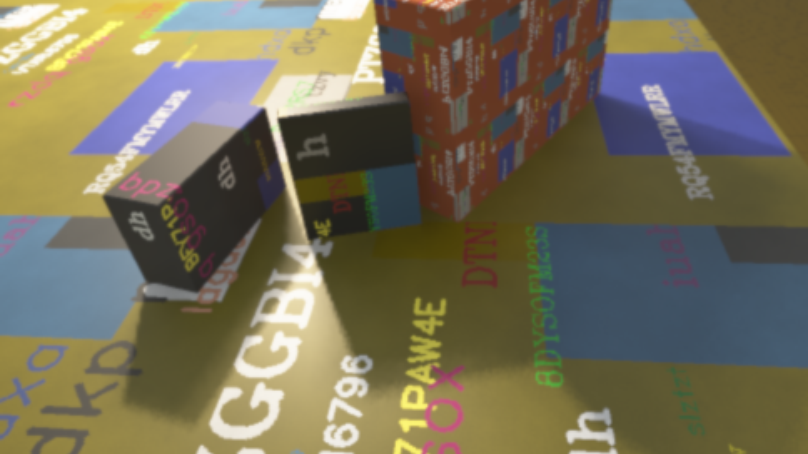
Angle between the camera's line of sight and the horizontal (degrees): 42
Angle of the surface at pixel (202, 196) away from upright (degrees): 0
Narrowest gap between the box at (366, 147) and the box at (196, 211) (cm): 2.8
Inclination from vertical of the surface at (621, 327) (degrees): 90
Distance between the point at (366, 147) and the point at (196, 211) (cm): 7.8
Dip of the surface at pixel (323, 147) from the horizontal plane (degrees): 90
